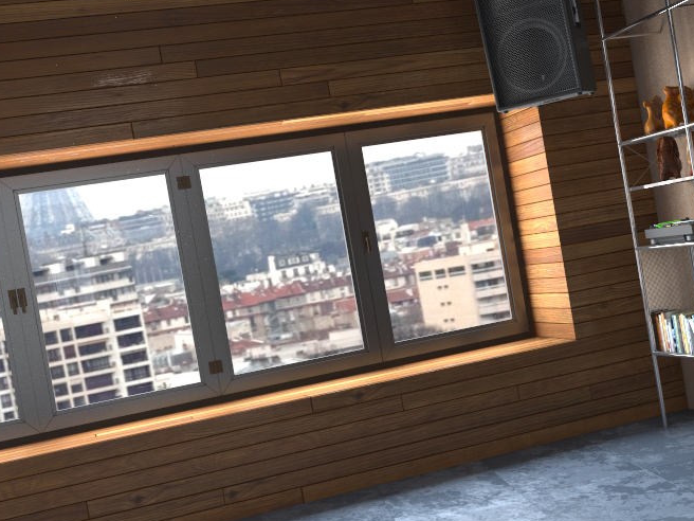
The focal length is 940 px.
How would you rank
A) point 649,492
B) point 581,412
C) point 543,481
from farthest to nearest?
point 581,412
point 543,481
point 649,492

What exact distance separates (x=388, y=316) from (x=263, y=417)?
1088 mm

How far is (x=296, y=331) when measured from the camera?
17.4 ft

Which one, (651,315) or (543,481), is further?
(651,315)

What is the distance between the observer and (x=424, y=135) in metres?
5.58

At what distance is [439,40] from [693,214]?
66.3 inches

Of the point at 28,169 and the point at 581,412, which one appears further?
the point at 581,412

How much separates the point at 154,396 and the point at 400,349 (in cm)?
143

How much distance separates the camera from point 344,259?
17.7 ft

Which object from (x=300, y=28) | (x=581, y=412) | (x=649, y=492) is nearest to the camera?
(x=649, y=492)

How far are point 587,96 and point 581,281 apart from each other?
41.3 inches

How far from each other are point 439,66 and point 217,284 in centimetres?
170

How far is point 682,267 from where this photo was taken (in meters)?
5.21

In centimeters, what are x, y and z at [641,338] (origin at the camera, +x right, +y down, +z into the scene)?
(169, 45, 543)

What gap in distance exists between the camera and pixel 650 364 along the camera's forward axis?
544 centimetres

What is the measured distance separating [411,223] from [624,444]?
1.71 m

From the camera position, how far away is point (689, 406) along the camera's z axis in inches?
216

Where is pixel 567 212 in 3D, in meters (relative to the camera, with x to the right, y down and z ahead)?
(1.24, -0.27, 5.32)

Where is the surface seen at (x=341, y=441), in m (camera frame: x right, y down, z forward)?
(-0.03, 0.94, 4.86)

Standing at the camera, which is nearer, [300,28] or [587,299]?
[300,28]

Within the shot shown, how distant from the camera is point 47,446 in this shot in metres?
4.63

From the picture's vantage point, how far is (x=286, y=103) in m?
4.86

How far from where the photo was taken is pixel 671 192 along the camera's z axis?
5343mm
